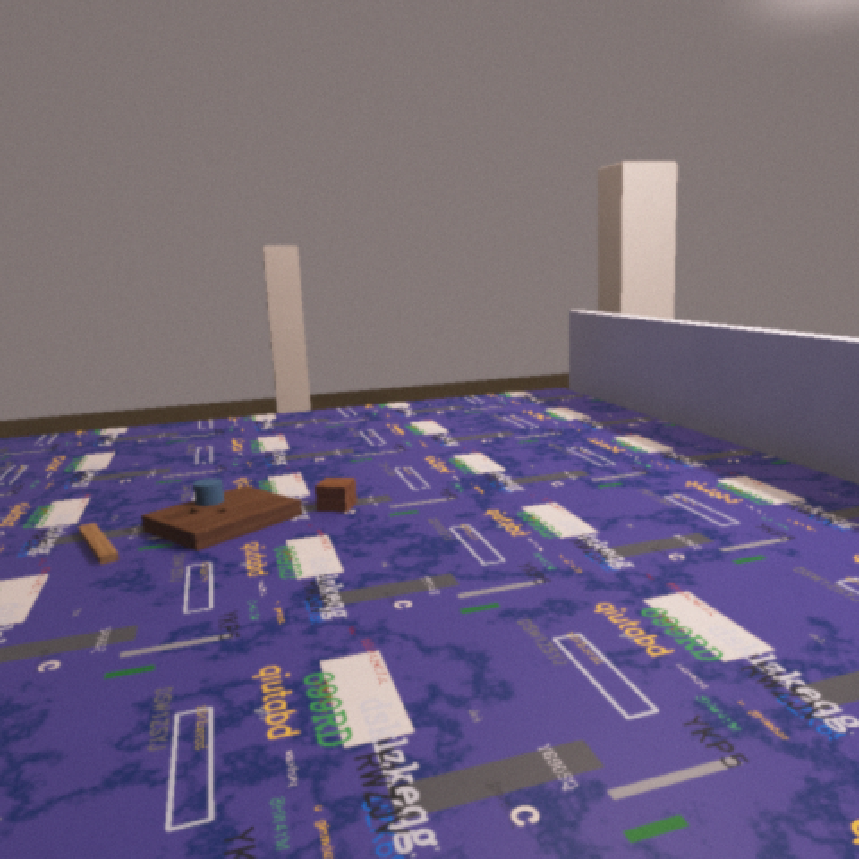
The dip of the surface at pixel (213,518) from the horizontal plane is 3°.
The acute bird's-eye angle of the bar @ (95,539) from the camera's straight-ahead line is 33°.
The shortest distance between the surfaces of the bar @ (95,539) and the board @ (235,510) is 0.033 meters.
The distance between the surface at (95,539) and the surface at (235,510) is 0.116 meters.
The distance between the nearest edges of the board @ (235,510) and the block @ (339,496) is 0.015 meters.
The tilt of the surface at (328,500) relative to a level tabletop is 90°.
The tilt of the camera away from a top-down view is 78°.
